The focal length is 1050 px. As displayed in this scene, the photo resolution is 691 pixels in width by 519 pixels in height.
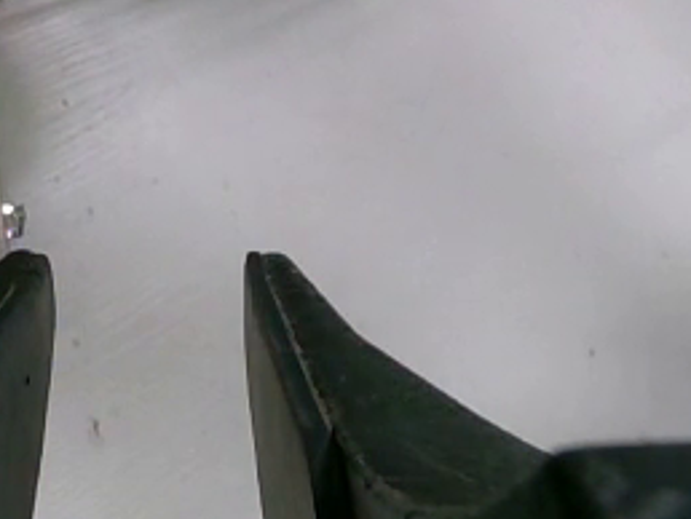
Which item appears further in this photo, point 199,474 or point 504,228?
point 504,228

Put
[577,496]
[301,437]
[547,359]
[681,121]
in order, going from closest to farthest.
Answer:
[577,496]
[301,437]
[547,359]
[681,121]

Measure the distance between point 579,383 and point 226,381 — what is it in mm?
194

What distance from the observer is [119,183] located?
446 millimetres

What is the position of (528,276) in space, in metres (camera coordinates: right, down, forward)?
(0.091, 0.008, 0.556)

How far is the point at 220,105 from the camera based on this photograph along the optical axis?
0.49 meters

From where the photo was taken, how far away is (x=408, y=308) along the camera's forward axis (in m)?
0.51

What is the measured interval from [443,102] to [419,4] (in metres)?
0.06

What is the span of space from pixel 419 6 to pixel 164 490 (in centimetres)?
30.2

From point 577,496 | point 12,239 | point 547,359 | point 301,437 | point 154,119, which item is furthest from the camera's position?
point 547,359

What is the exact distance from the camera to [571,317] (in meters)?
0.56

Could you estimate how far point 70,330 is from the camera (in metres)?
0.41

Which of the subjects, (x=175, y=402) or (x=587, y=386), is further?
(x=587, y=386)

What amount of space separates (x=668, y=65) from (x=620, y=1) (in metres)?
0.05

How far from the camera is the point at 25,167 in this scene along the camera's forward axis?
16.71 inches

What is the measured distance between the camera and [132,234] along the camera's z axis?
0.44 m

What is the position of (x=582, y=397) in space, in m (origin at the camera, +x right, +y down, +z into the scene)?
(0.114, 0.066, 0.548)

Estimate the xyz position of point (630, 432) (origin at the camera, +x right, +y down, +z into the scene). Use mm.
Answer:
(139, 84, 558)

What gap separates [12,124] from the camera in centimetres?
42.7

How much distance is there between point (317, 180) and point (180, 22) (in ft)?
0.33

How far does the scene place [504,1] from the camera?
616 mm

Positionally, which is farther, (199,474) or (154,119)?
(154,119)

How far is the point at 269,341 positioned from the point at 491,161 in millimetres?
468
